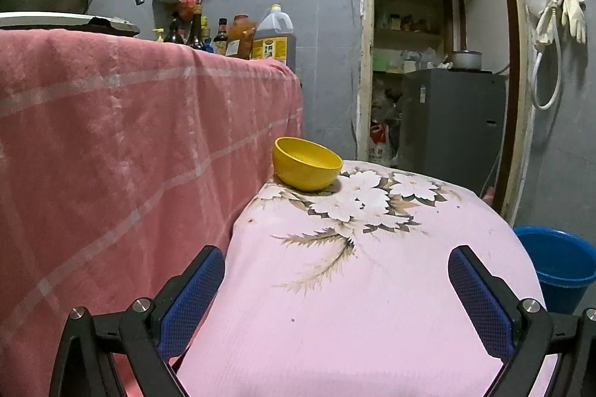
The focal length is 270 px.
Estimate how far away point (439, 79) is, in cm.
122.5
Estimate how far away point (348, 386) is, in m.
0.153
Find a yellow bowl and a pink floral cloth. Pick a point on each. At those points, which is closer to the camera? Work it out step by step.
Yellow bowl: at (306, 166), depth: about 45.3 cm
Pink floral cloth: at (337, 323), depth: about 21.8 cm
Comparison: 21.8 < 45.3
Answer: pink floral cloth
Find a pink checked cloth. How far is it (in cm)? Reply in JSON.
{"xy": [128, 152], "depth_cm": 15.8}
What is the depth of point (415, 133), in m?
1.473
